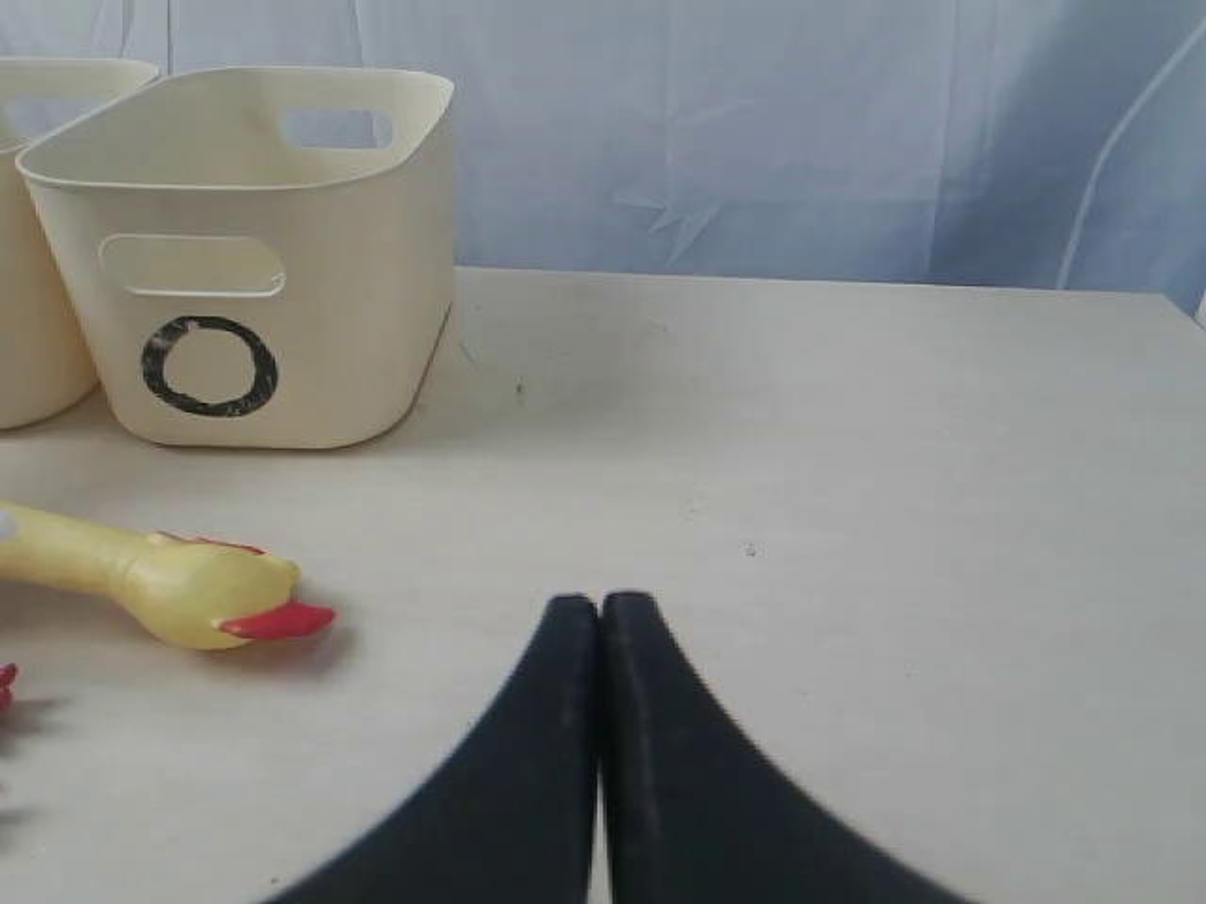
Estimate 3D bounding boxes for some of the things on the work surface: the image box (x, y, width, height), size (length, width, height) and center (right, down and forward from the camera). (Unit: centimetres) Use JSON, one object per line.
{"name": "red object", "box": [219, 597, 116, 43], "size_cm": [3.7, 1.1, 2.5], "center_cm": [-12.3, 7.1, 36.2]}

